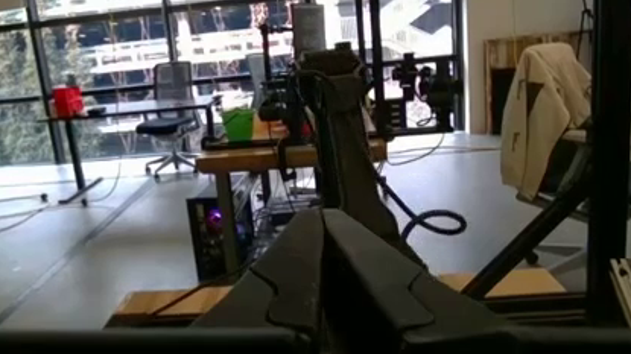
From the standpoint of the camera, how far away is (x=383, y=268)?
0.08 m

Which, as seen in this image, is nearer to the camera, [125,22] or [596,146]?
[596,146]

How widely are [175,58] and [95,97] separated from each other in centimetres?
92.9

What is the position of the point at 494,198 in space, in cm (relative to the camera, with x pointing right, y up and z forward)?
(119.3, -13.8, 340.5)

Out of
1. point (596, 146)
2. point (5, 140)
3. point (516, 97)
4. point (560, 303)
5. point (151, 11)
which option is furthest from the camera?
point (5, 140)

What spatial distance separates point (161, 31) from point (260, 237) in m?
2.81

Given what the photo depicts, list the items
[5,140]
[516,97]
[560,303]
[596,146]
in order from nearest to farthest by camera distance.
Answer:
[596,146], [560,303], [516,97], [5,140]

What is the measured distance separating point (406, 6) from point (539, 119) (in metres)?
3.01

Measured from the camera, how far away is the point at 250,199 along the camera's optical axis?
2783 millimetres

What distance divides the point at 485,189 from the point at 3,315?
10.210 feet

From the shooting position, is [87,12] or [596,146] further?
[87,12]

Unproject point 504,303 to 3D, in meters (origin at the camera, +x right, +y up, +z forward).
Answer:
(0.278, -0.186, 0.763)

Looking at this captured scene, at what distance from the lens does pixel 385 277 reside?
0.07 meters

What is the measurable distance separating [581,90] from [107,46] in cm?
414.1

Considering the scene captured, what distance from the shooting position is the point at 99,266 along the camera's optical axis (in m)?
2.95

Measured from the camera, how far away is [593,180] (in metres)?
0.65

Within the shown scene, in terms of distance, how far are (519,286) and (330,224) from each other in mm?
789

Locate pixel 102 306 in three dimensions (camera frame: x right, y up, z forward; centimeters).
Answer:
(-110.0, -66.6, 249.7)

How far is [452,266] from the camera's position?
8.489 feet

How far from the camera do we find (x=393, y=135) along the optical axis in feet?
6.66

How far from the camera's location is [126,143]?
4.85 m

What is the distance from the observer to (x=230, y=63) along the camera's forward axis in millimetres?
4575
